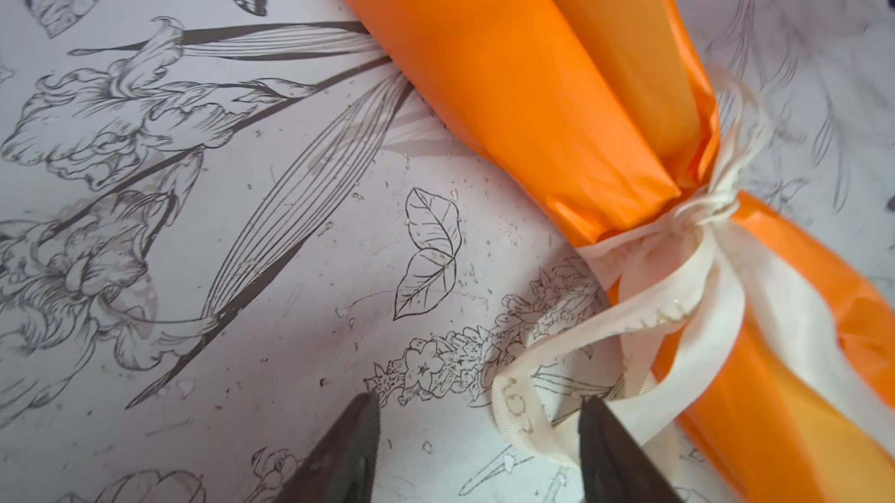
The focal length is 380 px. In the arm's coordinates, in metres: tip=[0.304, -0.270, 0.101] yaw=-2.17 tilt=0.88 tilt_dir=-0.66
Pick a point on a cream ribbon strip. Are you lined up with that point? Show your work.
Cream ribbon strip: at (691, 264)
Spot straight below the gripper: (459, 402)
Offset right in the picture ≈ 0.081 m
Offset up in the picture ≈ 0.043 m
Picture right, in the arm's axes = (cos(yaw), sin(yaw)) = (cos(-2.17), sin(-2.17)) = (-0.564, -0.826)
Picture up, in the arm's axes = (-sin(yaw), cos(yaw)) = (0.826, -0.564)
Move = offset right × picture right + offset up × picture up = 0.081 × (-0.564, -0.826) + 0.043 × (0.826, -0.564) = (-0.010, -0.091) m
Goal = tip + move = (0.304, -0.270) + (-0.010, -0.091) = (0.294, -0.361) m
Length of the move = √((-0.010)² + (-0.091)²) = 0.092 m
Lined up (within 0.02 m)? 0.092 ≥ 0.02, so no
